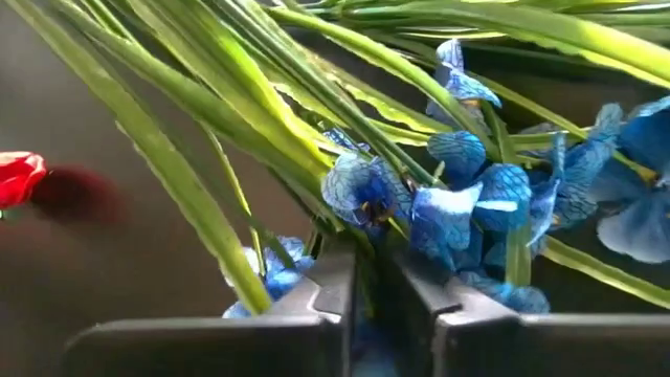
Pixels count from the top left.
The range from the camera to point (24,184) is 17.0 centimetres.
Seen from the camera, point (589,112) lies at a depth of 12.6 centimetres.
Point (399,218) is at a depth of 9.2 centimetres.
The range from the camera to point (61,192) is 17.5 centimetres.
